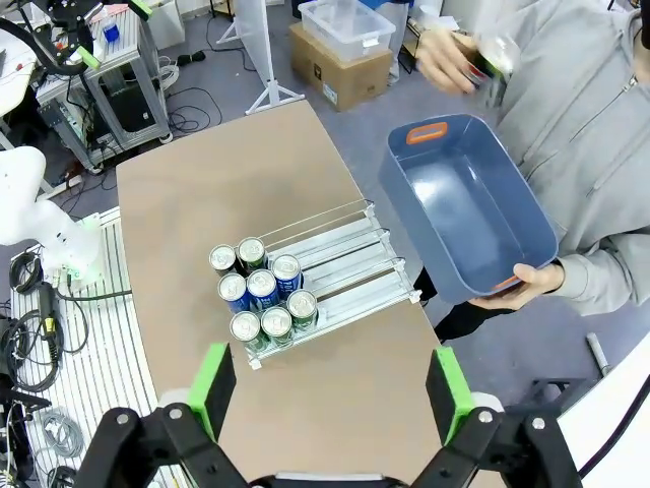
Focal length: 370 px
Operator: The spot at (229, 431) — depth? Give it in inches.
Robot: 25.7 inches
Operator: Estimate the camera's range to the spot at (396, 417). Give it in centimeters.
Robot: 66.8 centimeters
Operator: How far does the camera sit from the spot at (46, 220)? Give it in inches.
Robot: 28.2 inches
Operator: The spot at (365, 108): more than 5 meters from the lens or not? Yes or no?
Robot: no
